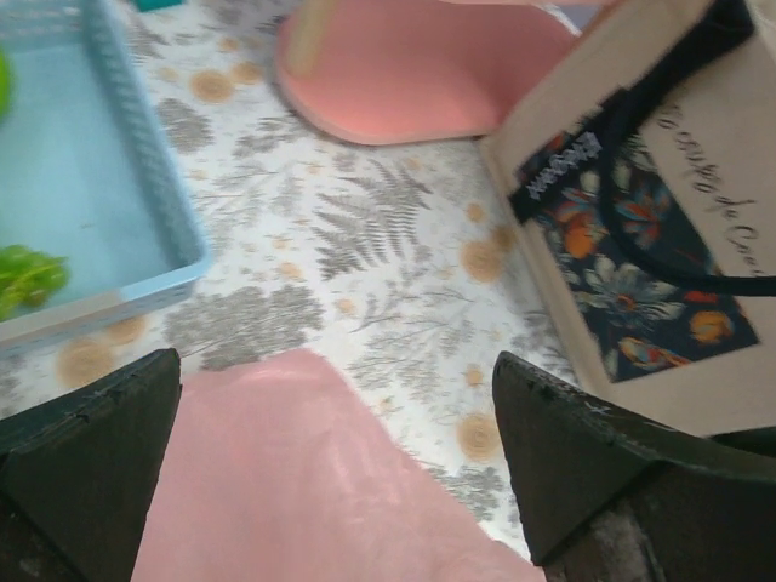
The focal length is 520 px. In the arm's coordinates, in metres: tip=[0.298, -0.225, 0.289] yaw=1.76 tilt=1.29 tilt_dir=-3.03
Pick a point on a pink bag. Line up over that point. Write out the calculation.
Pink bag: at (267, 429)
Where the gripper would land: (269, 428)
Error right in the picture ≈ -0.001 m
Error up in the picture ≈ -0.001 m
Picture right, in the arm's axes = (cos(yaw), sin(yaw)) = (cos(1.76), sin(1.76)) = (-0.188, 0.982)
Picture up, in the arm's axes = (-sin(yaw), cos(yaw)) = (-0.982, -0.188)
Move = error right × picture right + error up × picture up = -0.001 × (-0.188, 0.982) + (-0.001) × (-0.982, -0.188) = (0.001, -0.001) m
Goal = tip + move = (0.298, -0.225) + (0.001, -0.001) = (0.299, -0.226) m
Distance to move = √(0.001² + (-0.001)²) = 0.001 m
Lined up to begin with (within 0.02 m)? 0.001 < 0.02, so yes
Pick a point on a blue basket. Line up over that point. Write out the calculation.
Blue basket: at (70, 166)
Where the gripper would land: (269, 428)
Error right in the picture ≈ -0.159 m
Error up in the picture ≈ 0.230 m
Picture right, in the arm's axes = (cos(yaw), sin(yaw)) = (cos(1.76), sin(1.76)) = (-0.188, 0.982)
Picture up, in the arm's axes = (-sin(yaw), cos(yaw)) = (-0.982, -0.188)
Move = error right × picture right + error up × picture up = -0.159 × (-0.188, 0.982) + 0.230 × (-0.982, -0.188) = (-0.196, -0.199) m
Goal = tip + move = (0.298, -0.225) + (-0.196, -0.199) = (0.102, -0.424) m
Distance to move = √((-0.196)² + (-0.199)²) = 0.279 m
Lined up to begin with (within 0.02 m)? 0.279 ≥ 0.02, so no
